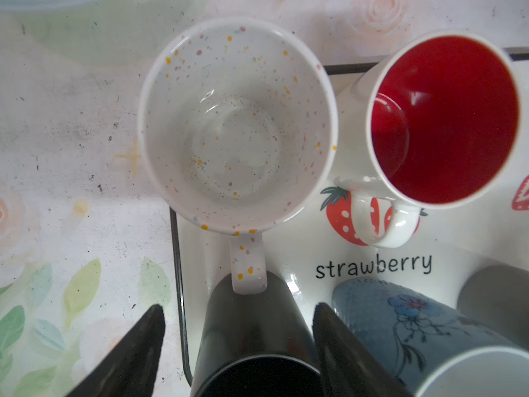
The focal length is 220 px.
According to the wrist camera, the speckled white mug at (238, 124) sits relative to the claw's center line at 5 centimeters up.
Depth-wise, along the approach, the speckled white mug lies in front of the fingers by 13 centimeters.
